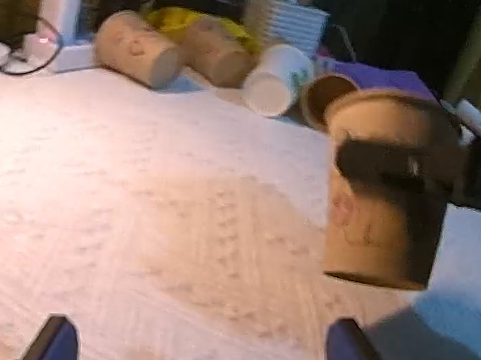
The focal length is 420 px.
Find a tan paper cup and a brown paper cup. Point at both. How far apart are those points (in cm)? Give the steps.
Tan paper cup: at (383, 236), depth ≈ 16.6 cm
Brown paper cup: at (126, 46), depth ≈ 41.8 cm
Gap across the image ≈ 24.3 cm
Depth gap = 41.8 - 16.6 = 25.2 cm
Distance = sqrt(gap across the image^2 + depth gap^2) = sqrt(24.3^2 + 25.2^2) = 35.0 cm
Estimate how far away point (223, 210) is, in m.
0.28
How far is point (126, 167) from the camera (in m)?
0.29
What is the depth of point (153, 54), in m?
0.41
